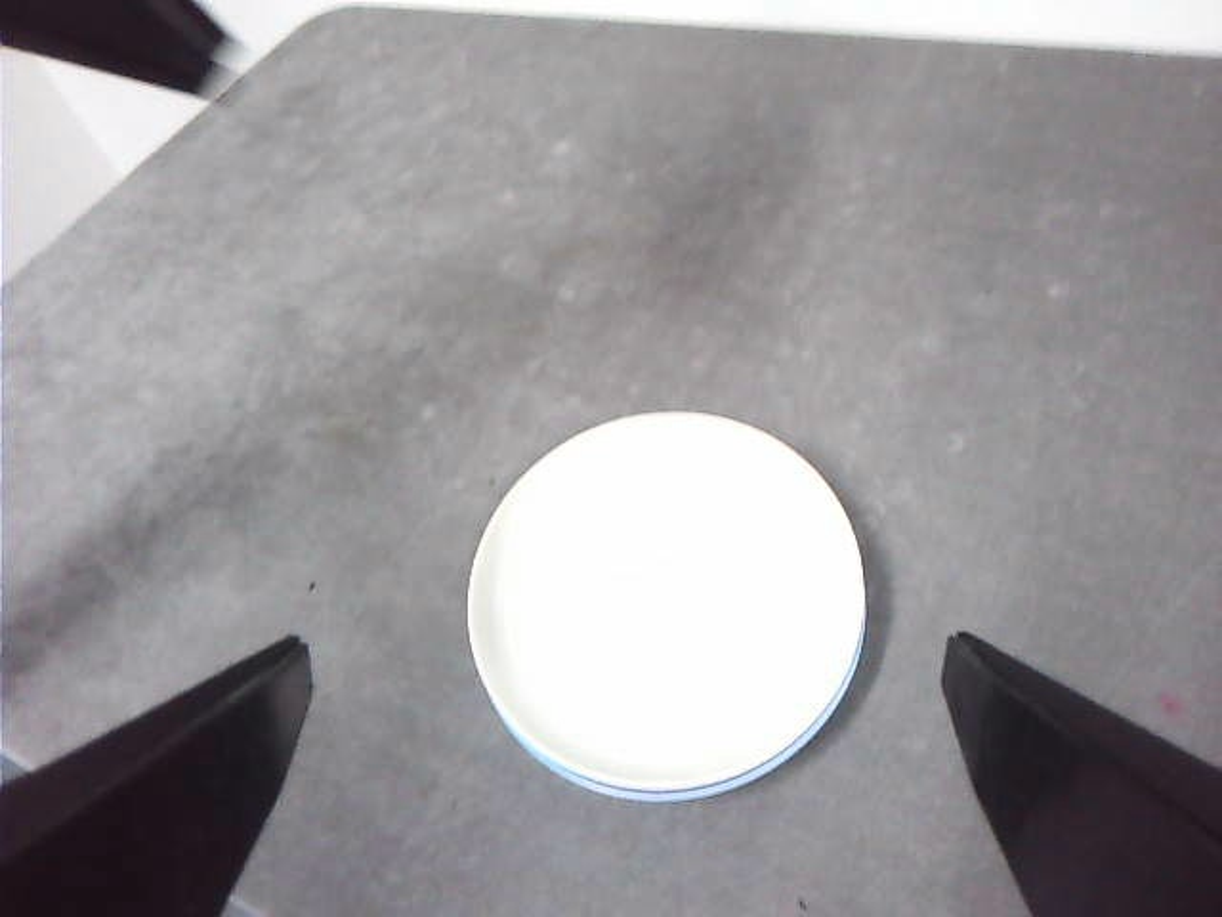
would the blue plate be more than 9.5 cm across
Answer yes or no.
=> yes
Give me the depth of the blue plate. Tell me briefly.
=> Maybe 40 cm.
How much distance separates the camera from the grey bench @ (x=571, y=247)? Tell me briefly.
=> 65 cm from the camera.
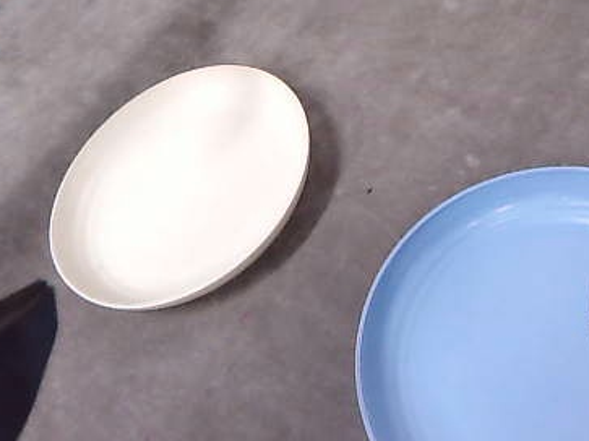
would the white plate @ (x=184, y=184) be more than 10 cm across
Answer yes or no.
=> yes
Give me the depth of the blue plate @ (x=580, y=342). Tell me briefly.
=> Maybe 36 cm.
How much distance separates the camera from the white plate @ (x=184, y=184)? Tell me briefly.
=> 53 cm from the camera.
